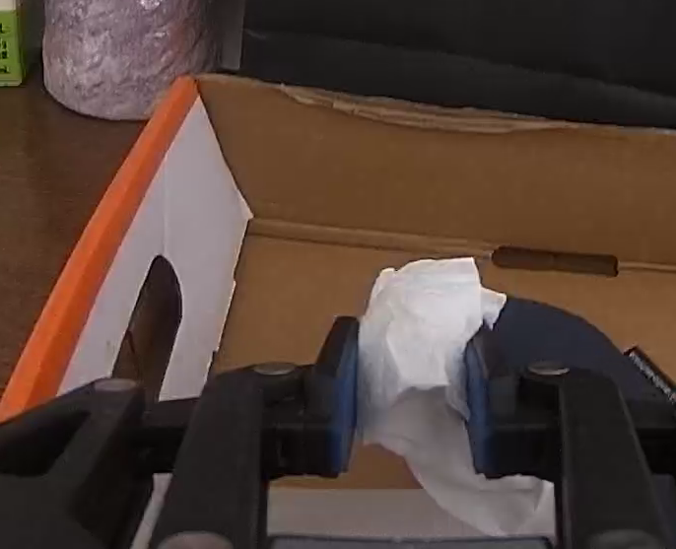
<question>Which one is more distant from the lens: the box near (519,176) or the tissue near (426,334)? Answer in a sentence.</question>
<answer>The box is farther.</answer>
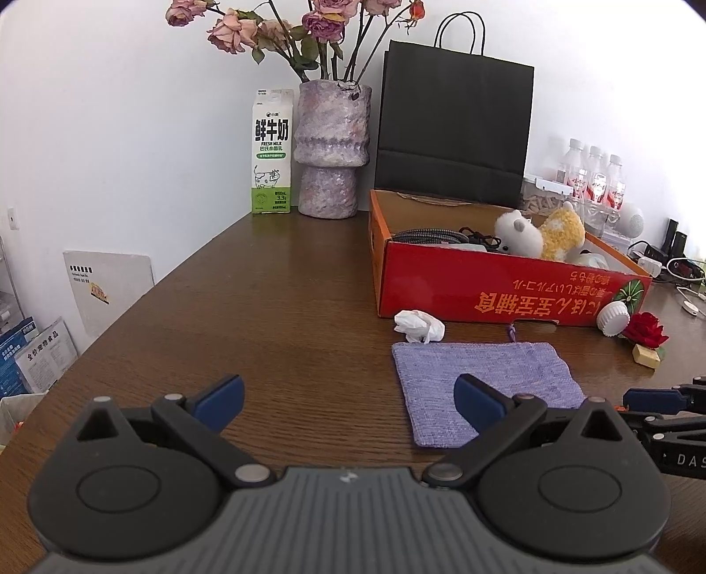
<question>Which one is more distant from the lens: the surface at (115,313) or the white wall near (110,133)? Answer in a sentence.</question>
<answer>The surface at (115,313) is farther.</answer>
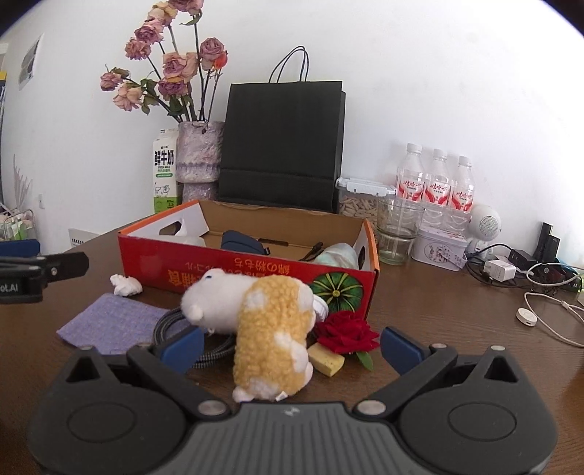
<question>Which one is more distant from the lens: the surface at (177,156) or the plush sheep near (272,329)? Answer in a sentence.</question>
<answer>The surface at (177,156) is farther.</answer>
